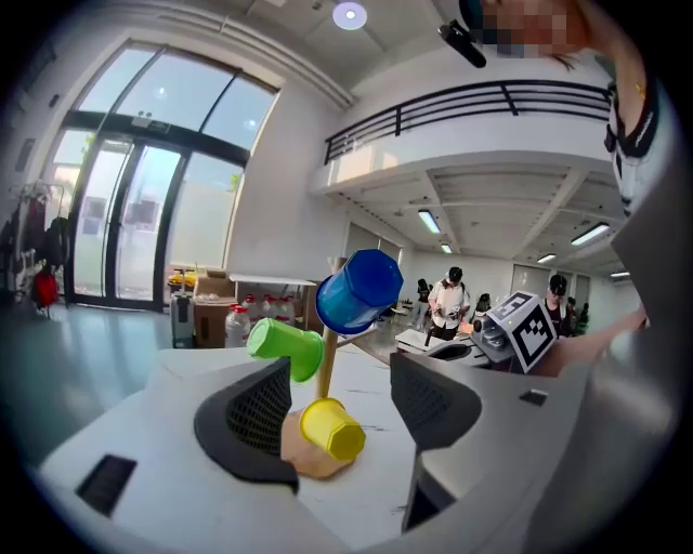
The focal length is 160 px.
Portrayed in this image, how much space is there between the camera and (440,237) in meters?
4.635

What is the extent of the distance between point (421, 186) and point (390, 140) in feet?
3.183

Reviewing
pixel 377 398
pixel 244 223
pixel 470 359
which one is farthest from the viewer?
pixel 244 223

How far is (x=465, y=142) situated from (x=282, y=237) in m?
2.789

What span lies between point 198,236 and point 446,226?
4881mm

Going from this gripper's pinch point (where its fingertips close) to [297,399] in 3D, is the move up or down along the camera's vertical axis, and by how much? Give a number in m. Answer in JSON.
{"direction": "down", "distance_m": 0.251}

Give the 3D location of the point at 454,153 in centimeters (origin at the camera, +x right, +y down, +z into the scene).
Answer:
(110.8, -118.8, 120.2)

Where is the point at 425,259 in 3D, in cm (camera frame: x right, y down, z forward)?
(307.5, -51.8, 565.0)

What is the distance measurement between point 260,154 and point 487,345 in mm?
3183

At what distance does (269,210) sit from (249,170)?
71.2 centimetres

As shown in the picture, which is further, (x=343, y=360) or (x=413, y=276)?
(x=413, y=276)

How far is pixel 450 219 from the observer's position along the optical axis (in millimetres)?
3204

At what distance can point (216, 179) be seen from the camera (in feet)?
6.362

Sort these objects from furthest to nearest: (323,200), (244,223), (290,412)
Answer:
1. (323,200)
2. (244,223)
3. (290,412)

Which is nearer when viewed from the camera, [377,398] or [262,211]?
[377,398]

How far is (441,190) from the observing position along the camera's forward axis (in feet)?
7.495

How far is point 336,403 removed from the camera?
203mm

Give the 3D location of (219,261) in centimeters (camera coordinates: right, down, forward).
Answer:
(-190.7, -18.3, 218.6)

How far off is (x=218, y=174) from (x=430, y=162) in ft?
9.670

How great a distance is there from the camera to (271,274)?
8.511 ft

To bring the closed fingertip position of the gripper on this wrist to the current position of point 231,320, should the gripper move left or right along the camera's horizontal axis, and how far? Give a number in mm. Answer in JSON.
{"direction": "left", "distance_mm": 1103}

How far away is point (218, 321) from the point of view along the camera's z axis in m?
1.469

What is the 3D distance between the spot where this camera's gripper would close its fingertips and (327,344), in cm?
11.1

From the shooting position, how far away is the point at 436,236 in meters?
4.639

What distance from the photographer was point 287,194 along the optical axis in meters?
2.569

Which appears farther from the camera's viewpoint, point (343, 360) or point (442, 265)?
point (442, 265)

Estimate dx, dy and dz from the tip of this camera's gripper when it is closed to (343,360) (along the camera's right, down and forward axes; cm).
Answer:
(-0.2, 26.2, 43.3)
